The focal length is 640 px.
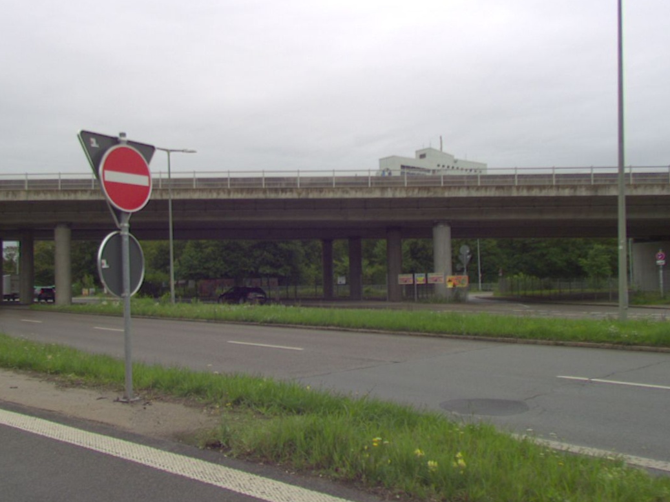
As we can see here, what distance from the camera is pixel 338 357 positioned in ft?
43.8

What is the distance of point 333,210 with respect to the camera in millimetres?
44137

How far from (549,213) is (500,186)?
222 inches

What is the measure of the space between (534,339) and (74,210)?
37.9 metres

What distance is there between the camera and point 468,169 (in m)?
42.5

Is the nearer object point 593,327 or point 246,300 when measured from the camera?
point 593,327

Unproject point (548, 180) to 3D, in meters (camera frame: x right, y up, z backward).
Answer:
(13.62, 4.44, -43.95)

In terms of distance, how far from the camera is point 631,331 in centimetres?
1387

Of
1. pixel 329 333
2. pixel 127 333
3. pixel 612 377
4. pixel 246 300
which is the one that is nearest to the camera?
pixel 612 377

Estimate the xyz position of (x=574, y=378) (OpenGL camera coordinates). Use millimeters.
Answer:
(3533, -1858, -10138)

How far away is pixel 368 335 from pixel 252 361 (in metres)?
5.30

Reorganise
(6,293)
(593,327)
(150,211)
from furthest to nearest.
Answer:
(6,293)
(150,211)
(593,327)

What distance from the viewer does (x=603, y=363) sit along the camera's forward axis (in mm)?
11583

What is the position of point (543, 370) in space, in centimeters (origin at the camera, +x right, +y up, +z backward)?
(335, -189, -1096)

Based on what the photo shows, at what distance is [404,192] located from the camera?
42.1m

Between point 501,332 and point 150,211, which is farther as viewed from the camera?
point 150,211

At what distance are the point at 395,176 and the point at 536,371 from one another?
32.4 meters

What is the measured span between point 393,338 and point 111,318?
18515 mm

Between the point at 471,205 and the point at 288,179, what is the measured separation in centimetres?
1276

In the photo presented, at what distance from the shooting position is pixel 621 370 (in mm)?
10671

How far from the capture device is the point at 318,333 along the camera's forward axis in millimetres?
18775

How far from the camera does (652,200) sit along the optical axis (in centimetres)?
4574
